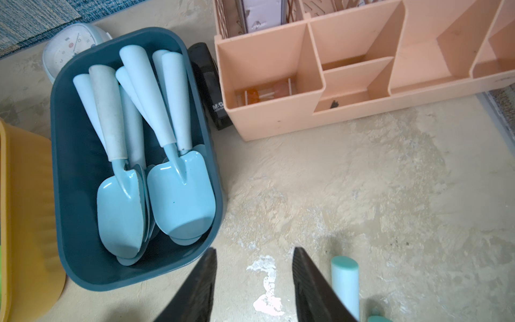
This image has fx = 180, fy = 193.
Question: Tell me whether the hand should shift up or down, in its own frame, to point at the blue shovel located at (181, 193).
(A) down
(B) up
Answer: A

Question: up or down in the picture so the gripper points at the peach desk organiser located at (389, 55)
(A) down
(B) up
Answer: B

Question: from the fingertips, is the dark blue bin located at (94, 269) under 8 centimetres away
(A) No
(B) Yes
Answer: A

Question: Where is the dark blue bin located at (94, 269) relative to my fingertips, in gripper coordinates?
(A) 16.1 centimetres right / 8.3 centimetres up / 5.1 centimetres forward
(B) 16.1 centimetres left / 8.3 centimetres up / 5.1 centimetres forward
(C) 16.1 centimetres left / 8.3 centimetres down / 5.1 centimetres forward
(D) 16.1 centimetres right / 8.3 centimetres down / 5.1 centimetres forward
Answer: C

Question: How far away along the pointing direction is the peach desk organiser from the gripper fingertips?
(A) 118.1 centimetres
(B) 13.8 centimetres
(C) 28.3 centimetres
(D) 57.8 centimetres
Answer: B

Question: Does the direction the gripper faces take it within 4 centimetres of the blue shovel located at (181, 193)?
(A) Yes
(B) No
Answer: B

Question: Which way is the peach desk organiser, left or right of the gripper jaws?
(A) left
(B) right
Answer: B

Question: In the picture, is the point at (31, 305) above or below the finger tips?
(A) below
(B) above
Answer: A

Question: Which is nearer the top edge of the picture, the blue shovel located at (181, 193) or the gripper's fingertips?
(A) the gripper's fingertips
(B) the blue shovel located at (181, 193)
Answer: B

